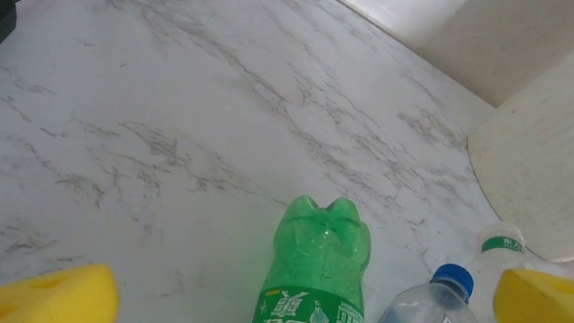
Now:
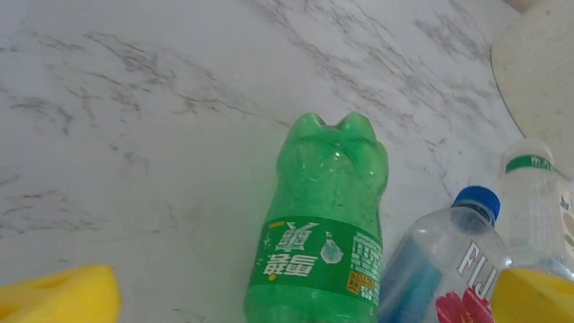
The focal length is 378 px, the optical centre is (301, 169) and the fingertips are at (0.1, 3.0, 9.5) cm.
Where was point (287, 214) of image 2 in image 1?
[281, 284]
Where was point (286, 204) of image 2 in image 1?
[280, 275]
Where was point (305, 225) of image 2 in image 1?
[297, 294]
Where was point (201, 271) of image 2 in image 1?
out of view
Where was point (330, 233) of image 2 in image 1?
[318, 301]
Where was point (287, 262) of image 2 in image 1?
out of view
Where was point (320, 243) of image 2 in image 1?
[310, 310]
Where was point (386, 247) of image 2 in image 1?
[368, 317]
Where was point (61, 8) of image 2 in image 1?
[103, 101]
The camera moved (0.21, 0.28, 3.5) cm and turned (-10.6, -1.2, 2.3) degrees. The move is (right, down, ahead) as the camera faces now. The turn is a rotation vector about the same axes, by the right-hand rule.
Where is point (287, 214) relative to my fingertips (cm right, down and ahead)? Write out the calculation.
Same point in image 1: (281, 284)
Lens distortion: small
Without the rotation = (281, 284) rotated by (10.6, 1.2, -2.3) degrees = (293, 211)
Disparity in x = 293 − 287 = 6 px, too small to triangulate
Depth ≈ 16.9 cm
Right of the camera = (x − centre x) × depth / focal length = (287 − 301) × 16.9 / 378 = -0.6 cm
Down from the camera = (y − centre y) × depth / focal length = (214 − 169) × 16.9 / 378 = 2.0 cm
Offset = (right, down, depth) − fingertips = (-0.6, 2.0, 16.9) − (0.1, 3.0, 9.5) = (-0.7, -1.0, 7.4) cm
Would closing now pinch that exact spot? no
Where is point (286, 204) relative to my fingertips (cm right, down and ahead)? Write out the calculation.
Same point in image 1: (280, 275)
Lens distortion: small
Without the rotation = (280, 275) rotated by (10.6, 1.2, -2.3) degrees = (291, 203)
Disparity in x = 291 − 286 = 5 px, too small to triangulate
Depth ≈ 17.4 cm
Right of the camera = (x − centre x) × depth / focal length = (286 − 301) × 17.4 / 378 = -0.7 cm
Down from the camera = (y − centre y) × depth / focal length = (204 − 169) × 17.4 / 378 = 1.6 cm
Offset = (right, down, depth) − fingertips = (-0.7, 1.6, 17.4) − (0.1, 3.0, 9.5) = (-0.8, -1.4, 7.9) cm
Would closing now pinch that exact spot? no
